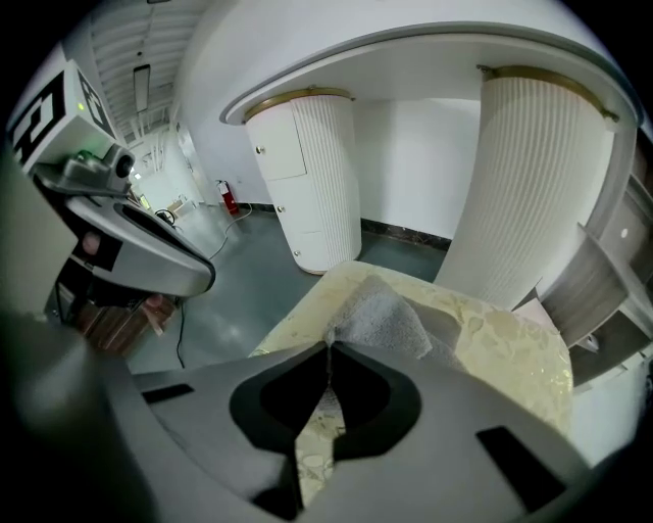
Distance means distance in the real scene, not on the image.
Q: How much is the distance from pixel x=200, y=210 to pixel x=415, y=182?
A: About 390.4 cm, straight-line.
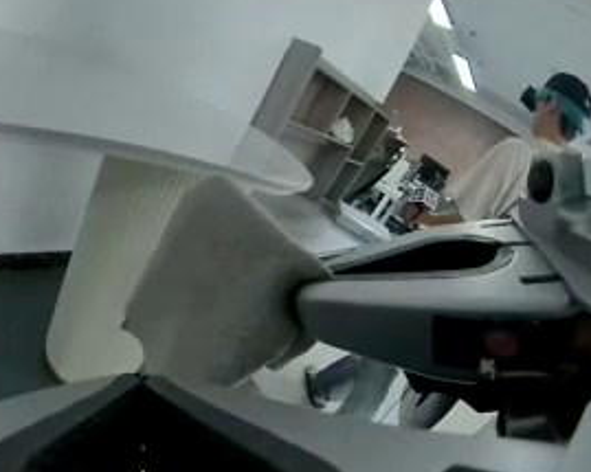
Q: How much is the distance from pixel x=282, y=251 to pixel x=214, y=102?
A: About 108.9 cm, straight-line.
